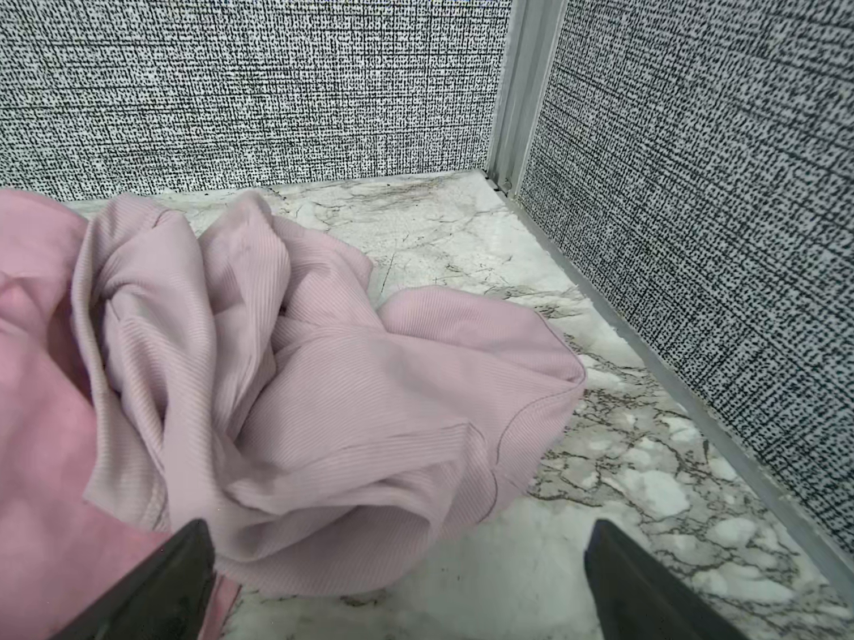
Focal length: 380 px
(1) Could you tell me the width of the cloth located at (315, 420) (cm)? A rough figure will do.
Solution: Roughly 15 cm
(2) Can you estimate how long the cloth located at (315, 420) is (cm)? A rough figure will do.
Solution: Roughly 21 cm
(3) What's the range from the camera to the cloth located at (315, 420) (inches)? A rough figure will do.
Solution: Roughly 6 in
